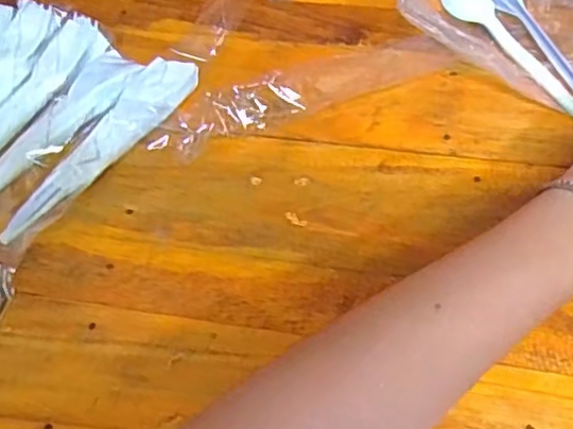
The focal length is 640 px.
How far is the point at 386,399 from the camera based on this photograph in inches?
8.88

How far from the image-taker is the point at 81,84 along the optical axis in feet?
1.407

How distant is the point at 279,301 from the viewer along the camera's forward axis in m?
0.357

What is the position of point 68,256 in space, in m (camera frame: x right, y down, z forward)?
(-0.129, 0.025, 0.383)

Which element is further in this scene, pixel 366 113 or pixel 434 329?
pixel 366 113

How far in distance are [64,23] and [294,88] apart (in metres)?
0.177

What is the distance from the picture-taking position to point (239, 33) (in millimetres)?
451

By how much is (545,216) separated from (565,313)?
86 mm

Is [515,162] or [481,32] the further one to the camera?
[481,32]

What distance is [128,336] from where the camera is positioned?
356 mm

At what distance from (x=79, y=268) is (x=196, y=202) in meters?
0.078

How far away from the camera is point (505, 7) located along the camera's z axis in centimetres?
44.1

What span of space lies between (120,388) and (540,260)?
0.721ft

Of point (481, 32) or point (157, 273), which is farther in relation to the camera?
point (481, 32)

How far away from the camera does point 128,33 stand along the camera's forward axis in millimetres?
463

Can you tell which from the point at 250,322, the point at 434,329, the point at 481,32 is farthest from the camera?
the point at 481,32

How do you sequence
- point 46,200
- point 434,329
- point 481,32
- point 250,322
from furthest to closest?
1. point 481,32
2. point 46,200
3. point 250,322
4. point 434,329

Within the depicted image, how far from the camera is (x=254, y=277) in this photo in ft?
1.202

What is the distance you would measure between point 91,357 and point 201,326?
61mm

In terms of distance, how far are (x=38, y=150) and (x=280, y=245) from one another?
168mm

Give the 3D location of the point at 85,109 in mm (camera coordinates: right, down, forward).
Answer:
(-131, -68, 417)

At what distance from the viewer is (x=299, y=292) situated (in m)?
0.359

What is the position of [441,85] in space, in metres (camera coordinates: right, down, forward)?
(0.104, -0.086, 0.419)
